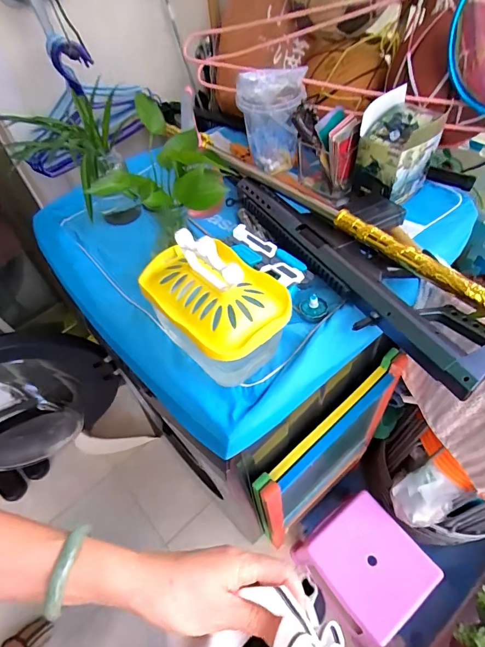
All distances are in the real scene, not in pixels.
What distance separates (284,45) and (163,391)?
2.451ft

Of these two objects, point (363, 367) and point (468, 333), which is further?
point (363, 367)

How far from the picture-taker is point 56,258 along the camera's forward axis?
0.648 meters

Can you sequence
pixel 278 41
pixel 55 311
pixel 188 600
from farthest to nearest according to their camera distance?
1. pixel 55 311
2. pixel 278 41
3. pixel 188 600

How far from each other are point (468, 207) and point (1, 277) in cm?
128.5

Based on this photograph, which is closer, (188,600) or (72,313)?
(188,600)

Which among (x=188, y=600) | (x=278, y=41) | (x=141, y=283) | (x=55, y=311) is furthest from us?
(x=55, y=311)

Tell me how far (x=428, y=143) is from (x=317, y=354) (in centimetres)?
38.0

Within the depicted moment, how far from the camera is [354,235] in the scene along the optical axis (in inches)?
21.37

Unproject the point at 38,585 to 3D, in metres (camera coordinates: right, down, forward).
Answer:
(-0.151, 0.194, 0.279)

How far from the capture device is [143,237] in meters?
0.699

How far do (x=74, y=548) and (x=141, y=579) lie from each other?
0.186 feet

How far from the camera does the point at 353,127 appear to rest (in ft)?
2.003

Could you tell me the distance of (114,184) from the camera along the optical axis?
1.450 feet

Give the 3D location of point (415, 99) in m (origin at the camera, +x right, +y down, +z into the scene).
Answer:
(0.293, -0.378, 0.636)

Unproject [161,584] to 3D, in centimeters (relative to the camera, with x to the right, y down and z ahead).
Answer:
(-6.0, 19.2, 27.8)

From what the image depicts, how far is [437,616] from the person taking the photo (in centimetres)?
97.8

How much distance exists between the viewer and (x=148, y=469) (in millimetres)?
1254

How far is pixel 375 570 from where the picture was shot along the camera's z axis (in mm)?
866

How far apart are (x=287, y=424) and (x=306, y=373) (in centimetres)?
23.7

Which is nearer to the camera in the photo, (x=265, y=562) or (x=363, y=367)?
(x=265, y=562)

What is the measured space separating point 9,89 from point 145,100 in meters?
0.571

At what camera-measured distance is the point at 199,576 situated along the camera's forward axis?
287mm
